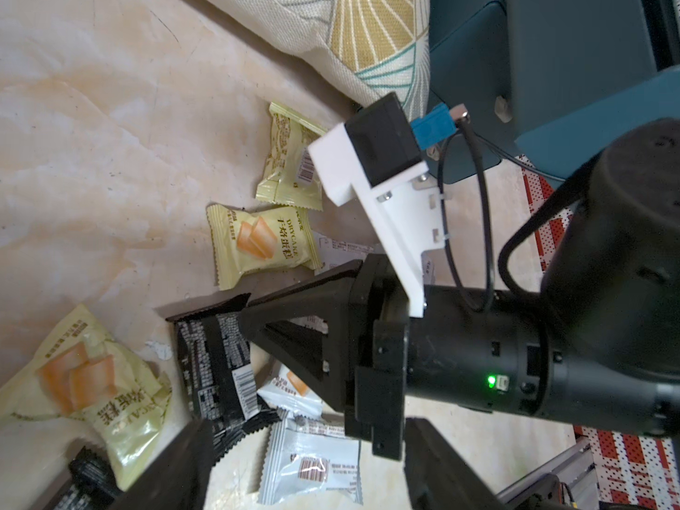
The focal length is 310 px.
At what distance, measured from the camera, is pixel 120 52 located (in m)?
0.190

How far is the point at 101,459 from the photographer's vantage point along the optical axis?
13.8 centimetres

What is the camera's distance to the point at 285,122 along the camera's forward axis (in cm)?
24.8

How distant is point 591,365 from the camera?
0.139 metres

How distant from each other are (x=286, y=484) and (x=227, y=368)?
3.19 inches

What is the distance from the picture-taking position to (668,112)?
0.558 ft

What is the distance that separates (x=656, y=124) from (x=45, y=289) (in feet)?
0.834

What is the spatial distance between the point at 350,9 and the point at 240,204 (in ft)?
0.456

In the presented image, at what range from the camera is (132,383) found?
0.139m

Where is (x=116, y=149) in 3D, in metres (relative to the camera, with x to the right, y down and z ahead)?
(-0.136, -0.060, 0.177)

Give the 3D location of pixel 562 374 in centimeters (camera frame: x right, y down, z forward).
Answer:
(9.0, 4.7, 14.0)

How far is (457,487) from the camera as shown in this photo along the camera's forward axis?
68mm

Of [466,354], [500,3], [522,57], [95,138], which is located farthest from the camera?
[500,3]

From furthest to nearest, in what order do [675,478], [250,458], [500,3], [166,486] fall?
[675,478] → [500,3] → [250,458] → [166,486]

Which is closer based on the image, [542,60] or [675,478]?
[542,60]

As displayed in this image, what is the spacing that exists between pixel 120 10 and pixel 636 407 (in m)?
0.342

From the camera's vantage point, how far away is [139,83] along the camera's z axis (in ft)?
0.640

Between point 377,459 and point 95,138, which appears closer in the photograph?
point 95,138

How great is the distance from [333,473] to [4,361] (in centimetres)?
19.5

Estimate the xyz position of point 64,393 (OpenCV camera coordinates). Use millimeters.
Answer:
(-119, 56, 122)

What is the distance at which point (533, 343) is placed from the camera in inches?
5.76

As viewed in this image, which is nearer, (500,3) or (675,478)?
(500,3)

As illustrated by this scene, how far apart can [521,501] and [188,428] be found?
47.5 centimetres
